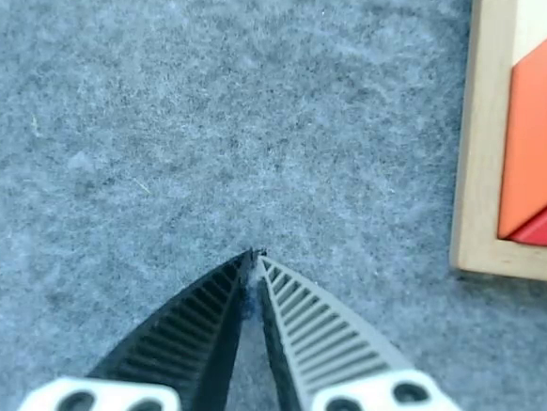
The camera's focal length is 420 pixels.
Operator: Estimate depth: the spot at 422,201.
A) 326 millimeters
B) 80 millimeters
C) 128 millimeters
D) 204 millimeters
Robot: C
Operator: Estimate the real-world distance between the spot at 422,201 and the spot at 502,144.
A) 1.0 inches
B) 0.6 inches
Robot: A
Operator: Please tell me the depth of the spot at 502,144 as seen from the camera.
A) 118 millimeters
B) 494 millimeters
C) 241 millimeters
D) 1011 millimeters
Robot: A
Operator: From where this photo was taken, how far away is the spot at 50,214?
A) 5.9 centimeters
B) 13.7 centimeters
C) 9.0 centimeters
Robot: B
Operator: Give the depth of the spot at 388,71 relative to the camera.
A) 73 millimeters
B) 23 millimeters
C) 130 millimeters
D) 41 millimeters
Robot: C
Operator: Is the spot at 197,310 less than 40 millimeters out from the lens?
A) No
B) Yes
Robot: A
